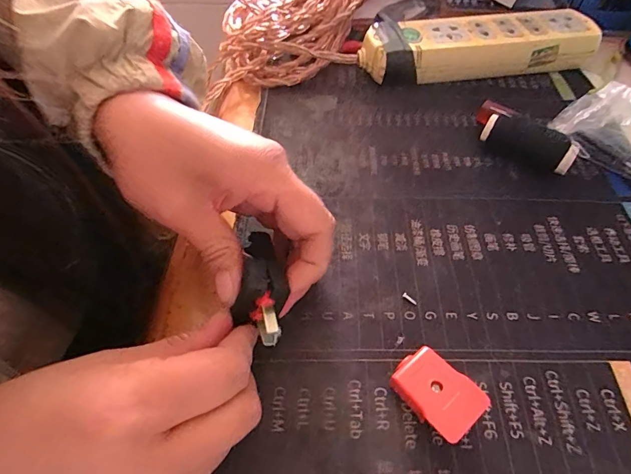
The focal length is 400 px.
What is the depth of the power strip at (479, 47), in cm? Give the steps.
Endpoints: (357, 55), (602, 38)
Physical size ~ 22.2 cm
Size in pixels = sqrt((602 - 357)**2 + (55 - 38)**2) = 246 px
Depth = focal length * physical size / size in pixels = 400 * 22.2 / 246 = 36.1 cm
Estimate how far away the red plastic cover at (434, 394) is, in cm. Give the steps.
Endpoints: (401, 360), (474, 423)
Physical size ~ 4.7 cm
Size in pixels = sqrt((474 - 401)**2 + (423 - 360)**2) = 96 px
Depth = focal length * physical size / size in pixels = 400 * 4.7 / 96 = 19.6 cm
